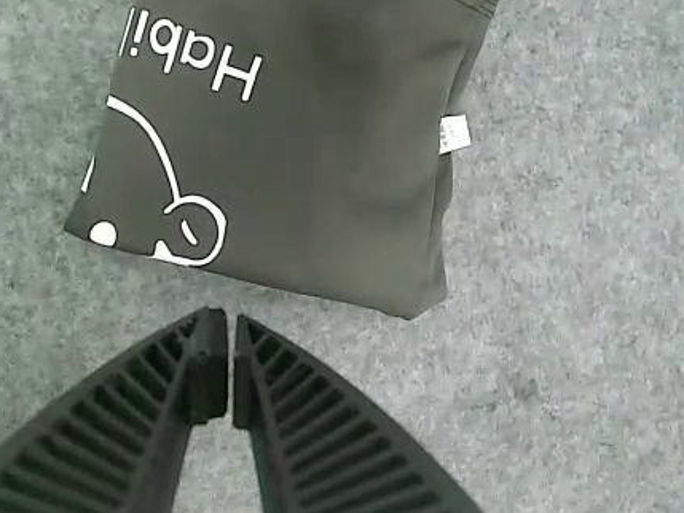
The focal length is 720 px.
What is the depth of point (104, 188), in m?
0.275
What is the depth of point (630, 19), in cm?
36.2
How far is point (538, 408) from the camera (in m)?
0.345
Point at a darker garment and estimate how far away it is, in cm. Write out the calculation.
Location: (303, 34)
Edges: (123, 31), (455, 110)
Size in pixels = √((455 − 123)² + (110 − 31)²) = 341 px
Actual size ≈ 14.3 cm
Depth = focal length × actual size ÷ size in pixels = 720 × 14.3 ÷ 341 = 30.2 cm
